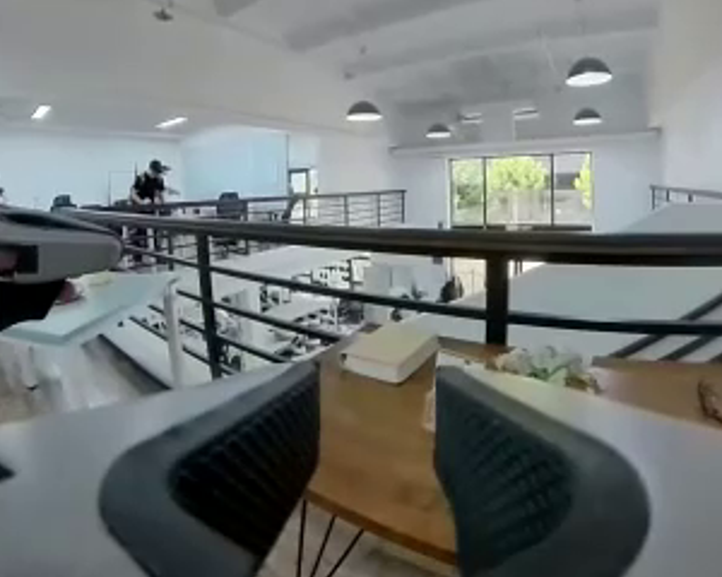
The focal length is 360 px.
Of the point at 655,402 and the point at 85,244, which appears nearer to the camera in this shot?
the point at 85,244

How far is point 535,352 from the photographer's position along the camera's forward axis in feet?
2.425

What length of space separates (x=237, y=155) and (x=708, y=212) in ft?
19.400

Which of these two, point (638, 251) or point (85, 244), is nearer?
point (85, 244)

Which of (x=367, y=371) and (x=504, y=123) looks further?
(x=504, y=123)

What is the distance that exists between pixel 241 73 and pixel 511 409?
564.1 centimetres

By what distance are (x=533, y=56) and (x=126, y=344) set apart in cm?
639.6

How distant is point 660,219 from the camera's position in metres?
1.756

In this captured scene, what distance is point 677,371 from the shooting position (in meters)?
0.654

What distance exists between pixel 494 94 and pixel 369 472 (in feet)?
21.297

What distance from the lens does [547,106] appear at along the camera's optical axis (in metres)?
5.215

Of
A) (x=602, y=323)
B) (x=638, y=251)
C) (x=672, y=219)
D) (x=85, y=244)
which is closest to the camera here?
(x=85, y=244)

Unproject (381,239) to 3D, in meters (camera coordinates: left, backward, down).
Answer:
(-0.062, -1.107, -0.148)

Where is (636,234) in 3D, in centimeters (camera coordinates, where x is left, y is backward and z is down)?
(-65.6, -73.6, -9.4)

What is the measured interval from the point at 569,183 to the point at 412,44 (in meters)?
3.531

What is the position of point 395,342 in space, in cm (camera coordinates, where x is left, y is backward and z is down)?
(-8.3, -89.6, 13.1)

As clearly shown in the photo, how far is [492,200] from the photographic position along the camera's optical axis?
19.608ft

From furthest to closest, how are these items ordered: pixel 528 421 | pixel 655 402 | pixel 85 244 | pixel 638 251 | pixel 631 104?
pixel 631 104
pixel 638 251
pixel 655 402
pixel 85 244
pixel 528 421

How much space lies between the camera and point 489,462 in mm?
84

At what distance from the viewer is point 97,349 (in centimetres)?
248.5

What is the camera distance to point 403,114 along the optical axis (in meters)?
5.836

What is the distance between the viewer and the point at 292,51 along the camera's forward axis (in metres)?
4.712

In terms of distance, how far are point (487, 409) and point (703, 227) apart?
8.192 ft
